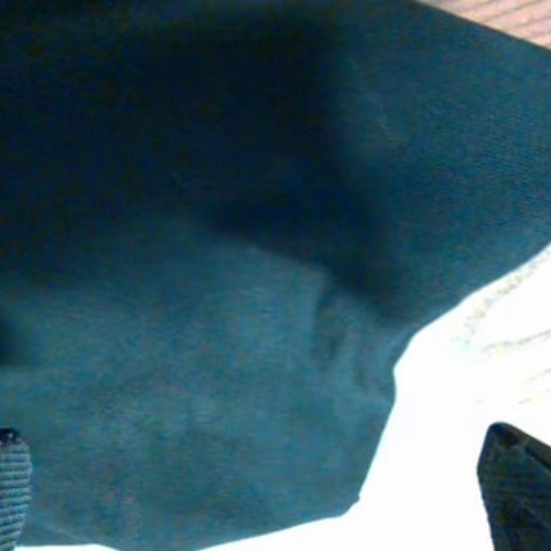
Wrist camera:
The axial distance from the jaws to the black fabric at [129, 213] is 3.3 inches.
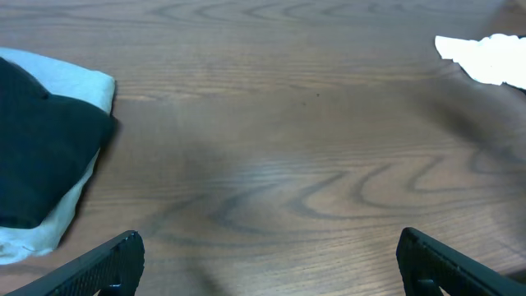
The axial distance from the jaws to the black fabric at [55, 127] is 8.5 inches.
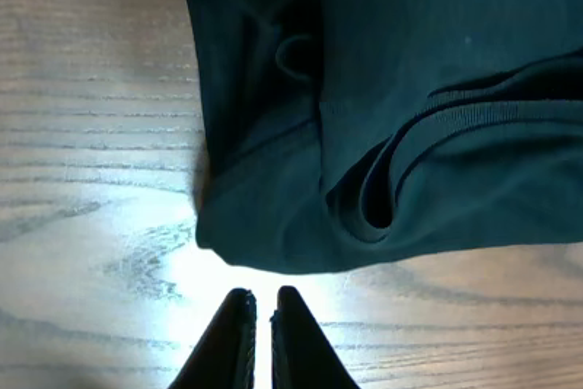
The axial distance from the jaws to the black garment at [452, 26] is 3.8 inches.
